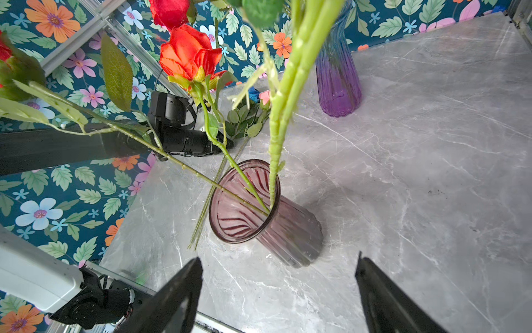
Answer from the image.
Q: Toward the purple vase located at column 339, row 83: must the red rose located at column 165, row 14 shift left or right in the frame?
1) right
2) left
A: 1
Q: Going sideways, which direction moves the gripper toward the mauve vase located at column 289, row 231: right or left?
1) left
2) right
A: 2
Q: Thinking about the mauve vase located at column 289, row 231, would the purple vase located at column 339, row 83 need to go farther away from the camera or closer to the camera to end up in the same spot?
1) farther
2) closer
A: 2
